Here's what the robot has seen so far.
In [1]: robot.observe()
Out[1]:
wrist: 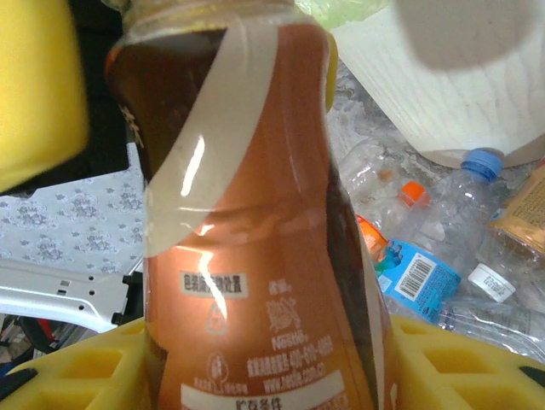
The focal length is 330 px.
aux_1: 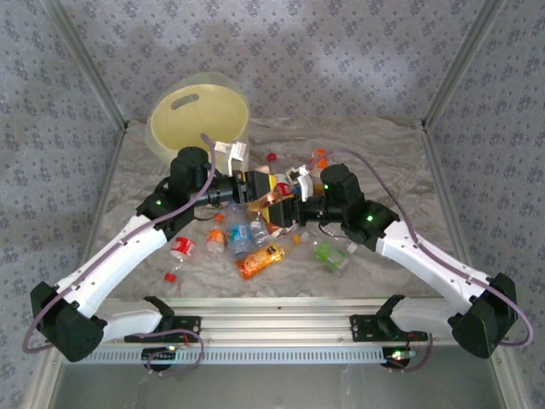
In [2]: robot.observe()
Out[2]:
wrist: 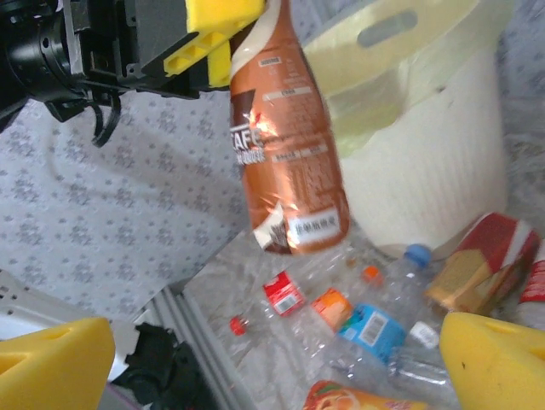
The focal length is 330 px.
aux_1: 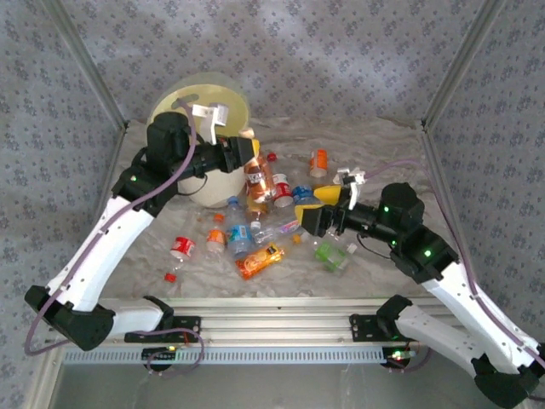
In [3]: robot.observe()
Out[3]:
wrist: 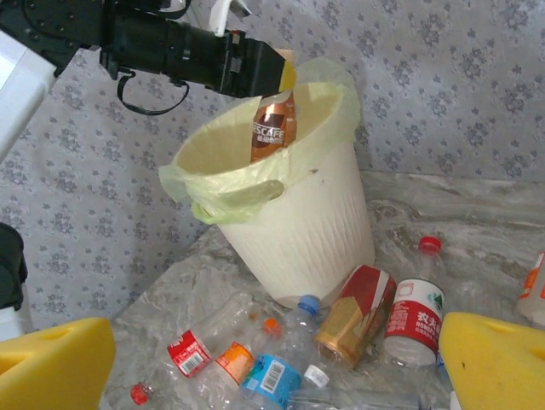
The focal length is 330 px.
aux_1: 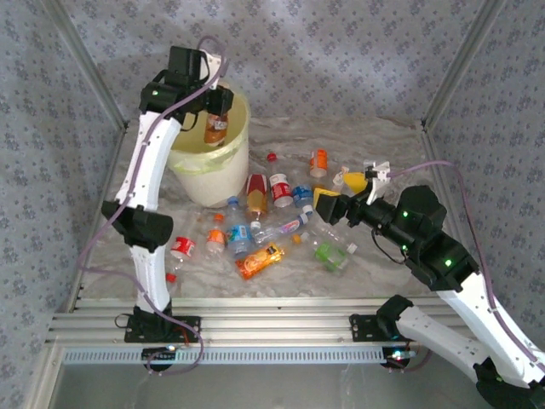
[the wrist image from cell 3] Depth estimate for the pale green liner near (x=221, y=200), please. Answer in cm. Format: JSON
{"answer_cm": 40.3}

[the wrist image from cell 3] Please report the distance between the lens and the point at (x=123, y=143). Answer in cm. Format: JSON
{"answer_cm": 76.1}

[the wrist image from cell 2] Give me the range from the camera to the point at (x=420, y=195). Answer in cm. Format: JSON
{"answer_cm": 39.2}

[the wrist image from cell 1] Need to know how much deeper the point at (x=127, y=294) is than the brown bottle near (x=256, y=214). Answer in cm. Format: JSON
{"answer_cm": 33.6}

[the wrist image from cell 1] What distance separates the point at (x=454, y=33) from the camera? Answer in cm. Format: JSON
{"answer_cm": 21.1}

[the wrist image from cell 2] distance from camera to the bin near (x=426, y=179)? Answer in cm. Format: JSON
{"answer_cm": 37.3}

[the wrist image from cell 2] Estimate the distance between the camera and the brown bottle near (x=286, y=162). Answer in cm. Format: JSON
{"answer_cm": 17.0}

